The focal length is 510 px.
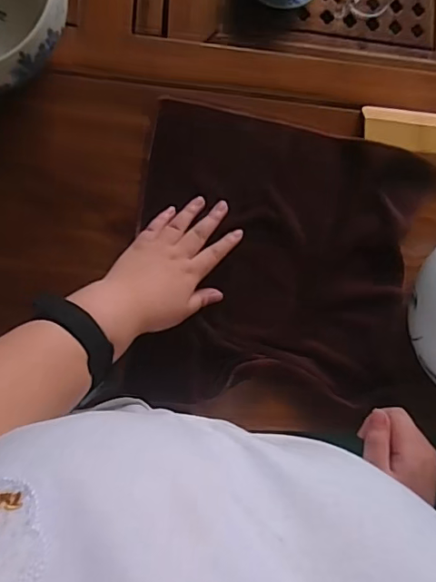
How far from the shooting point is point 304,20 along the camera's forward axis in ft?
2.06

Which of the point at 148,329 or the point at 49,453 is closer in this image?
the point at 49,453

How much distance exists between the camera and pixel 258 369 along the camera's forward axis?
52.2cm

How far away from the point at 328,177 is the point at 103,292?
0.928 feet

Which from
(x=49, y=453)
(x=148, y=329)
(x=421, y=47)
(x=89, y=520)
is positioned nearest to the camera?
(x=89, y=520)

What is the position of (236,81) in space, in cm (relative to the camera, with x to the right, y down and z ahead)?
(2.0, -23.1, 56.6)

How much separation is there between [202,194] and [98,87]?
15.2 cm

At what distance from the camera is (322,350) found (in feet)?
1.84

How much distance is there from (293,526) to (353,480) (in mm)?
43

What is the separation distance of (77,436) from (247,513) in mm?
74

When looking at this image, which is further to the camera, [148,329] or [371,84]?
[371,84]

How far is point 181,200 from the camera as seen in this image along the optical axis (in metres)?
0.55

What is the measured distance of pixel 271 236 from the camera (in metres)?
0.56

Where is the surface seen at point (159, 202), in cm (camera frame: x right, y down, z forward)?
(-6.3, -9.4, 54.5)

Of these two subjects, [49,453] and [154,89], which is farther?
[154,89]

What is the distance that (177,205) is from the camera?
0.54 meters

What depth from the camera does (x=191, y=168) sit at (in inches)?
21.82

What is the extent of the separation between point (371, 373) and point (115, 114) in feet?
1.28

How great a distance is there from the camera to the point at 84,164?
0.52 metres

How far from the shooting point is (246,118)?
0.56 meters

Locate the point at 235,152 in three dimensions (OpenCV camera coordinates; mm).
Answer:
(19, -152, 561)

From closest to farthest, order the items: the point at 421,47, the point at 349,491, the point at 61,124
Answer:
the point at 349,491
the point at 61,124
the point at 421,47

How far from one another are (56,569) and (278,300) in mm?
435
